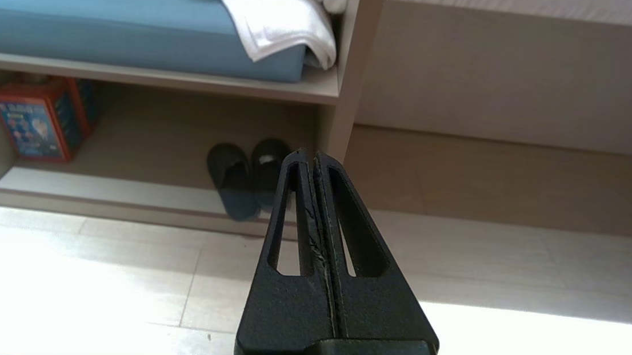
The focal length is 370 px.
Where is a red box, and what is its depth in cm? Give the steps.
Position in the image: (33, 105)
Edge pixels: (27, 83), (48, 160)
Span in the image = √((48 - 27)² + (160 - 83)²) = 80 px
Physical span ≈ 19.7 cm
Distance from the camera = focal length · physical span / span in the image = 370 · 19.7 / 80 = 91.1 cm
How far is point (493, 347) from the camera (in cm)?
78.6
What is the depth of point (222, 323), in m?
0.778
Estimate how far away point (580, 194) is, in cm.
113.4
